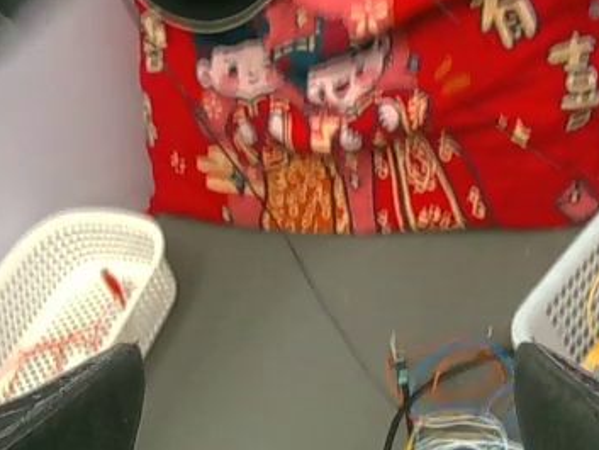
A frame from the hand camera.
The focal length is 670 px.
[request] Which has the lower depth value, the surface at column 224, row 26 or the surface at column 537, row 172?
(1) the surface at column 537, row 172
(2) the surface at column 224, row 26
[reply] 1
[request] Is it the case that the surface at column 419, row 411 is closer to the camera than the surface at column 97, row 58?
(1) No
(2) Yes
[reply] 2
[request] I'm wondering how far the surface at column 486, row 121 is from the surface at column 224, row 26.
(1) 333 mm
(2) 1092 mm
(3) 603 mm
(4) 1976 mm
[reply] 1
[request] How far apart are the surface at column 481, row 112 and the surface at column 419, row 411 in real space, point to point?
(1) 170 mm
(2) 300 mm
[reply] 2
